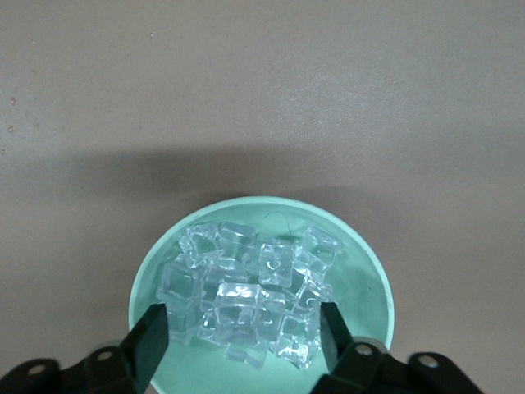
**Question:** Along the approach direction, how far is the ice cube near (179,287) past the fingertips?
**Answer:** 2.3 cm

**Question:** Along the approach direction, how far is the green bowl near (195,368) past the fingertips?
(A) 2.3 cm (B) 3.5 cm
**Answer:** A

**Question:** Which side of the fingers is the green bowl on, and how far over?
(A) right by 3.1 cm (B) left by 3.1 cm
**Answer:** B

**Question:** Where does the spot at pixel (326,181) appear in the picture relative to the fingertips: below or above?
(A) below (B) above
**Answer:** B

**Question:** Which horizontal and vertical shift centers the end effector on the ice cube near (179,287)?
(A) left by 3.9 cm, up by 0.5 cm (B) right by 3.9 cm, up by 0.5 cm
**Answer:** A

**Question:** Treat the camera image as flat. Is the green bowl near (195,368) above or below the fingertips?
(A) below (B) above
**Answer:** A

